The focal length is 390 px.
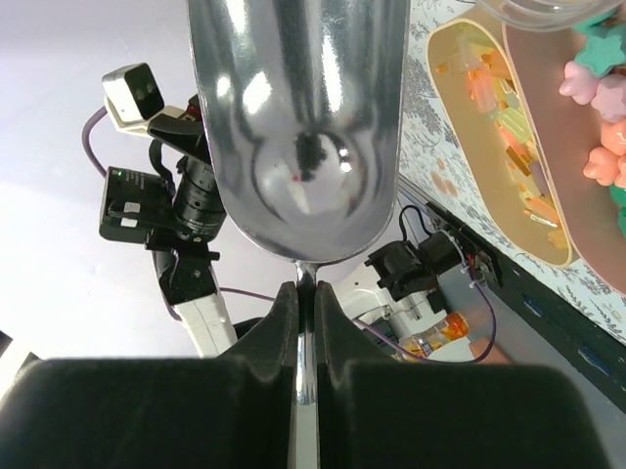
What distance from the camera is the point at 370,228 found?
0.122 m

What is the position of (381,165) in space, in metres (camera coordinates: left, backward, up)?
(-0.021, -0.115, 0.022)

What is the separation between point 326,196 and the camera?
4.62 inches

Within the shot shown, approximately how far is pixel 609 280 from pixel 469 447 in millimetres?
266

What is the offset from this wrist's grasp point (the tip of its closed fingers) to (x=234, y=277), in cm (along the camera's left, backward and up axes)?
(18.4, -75.4, -7.3)

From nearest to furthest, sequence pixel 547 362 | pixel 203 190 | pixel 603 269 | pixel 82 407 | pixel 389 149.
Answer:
1. pixel 82 407
2. pixel 389 149
3. pixel 603 269
4. pixel 203 190
5. pixel 547 362

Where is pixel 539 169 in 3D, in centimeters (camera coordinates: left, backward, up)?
(-17.0, -28.7, 5.2)

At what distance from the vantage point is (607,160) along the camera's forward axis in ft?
0.695

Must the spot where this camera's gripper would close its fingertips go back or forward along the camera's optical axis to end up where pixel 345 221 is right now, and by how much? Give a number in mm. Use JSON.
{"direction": "back", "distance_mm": 29}

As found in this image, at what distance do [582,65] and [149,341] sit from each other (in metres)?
0.981

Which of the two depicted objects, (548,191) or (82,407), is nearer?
(82,407)

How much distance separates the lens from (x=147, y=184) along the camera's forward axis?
1.201 ft

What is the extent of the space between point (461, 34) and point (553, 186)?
0.124m

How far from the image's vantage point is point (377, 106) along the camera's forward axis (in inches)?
4.25

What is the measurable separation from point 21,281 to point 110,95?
68.3cm

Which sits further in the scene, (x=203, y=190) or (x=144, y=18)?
(x=144, y=18)

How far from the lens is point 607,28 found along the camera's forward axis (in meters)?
0.176

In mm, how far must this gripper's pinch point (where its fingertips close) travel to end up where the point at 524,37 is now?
172

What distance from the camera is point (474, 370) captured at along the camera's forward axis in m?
0.033

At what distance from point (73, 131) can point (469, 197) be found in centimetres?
68.2

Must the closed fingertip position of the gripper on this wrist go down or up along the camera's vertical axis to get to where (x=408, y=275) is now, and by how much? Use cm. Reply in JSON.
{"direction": "down", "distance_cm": 3.6}

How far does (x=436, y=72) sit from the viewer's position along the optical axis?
29.4 cm

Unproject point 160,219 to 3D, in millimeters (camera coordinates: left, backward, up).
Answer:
(149, -374, 19)

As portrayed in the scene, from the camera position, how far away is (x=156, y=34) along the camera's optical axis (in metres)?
0.654

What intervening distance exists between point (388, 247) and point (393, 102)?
20.69 inches

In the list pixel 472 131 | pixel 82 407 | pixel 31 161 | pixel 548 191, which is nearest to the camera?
pixel 82 407

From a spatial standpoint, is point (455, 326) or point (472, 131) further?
point (455, 326)
